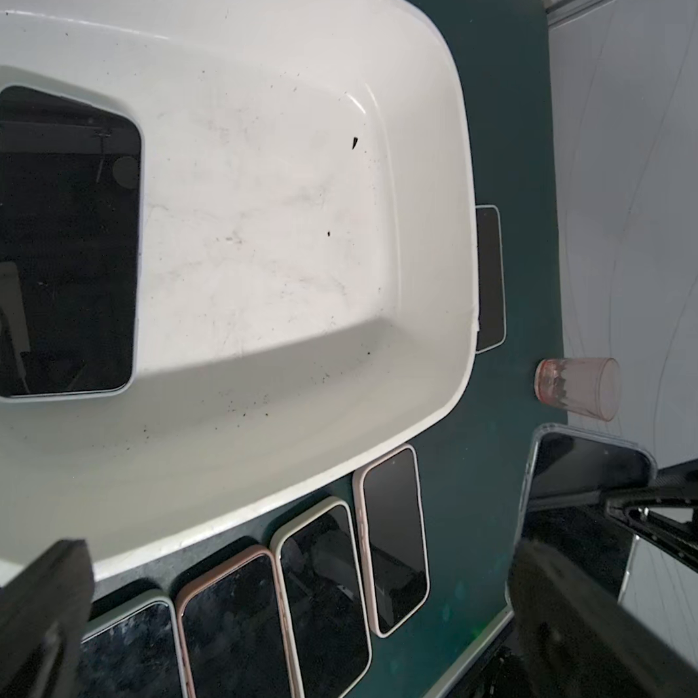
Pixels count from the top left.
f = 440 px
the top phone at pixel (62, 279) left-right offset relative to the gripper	left by 0.123 m
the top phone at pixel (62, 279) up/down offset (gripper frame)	up by 0.004 m
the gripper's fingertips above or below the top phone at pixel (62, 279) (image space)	below
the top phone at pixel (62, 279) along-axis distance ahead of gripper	0.148 m
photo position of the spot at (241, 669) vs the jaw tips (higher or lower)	lower
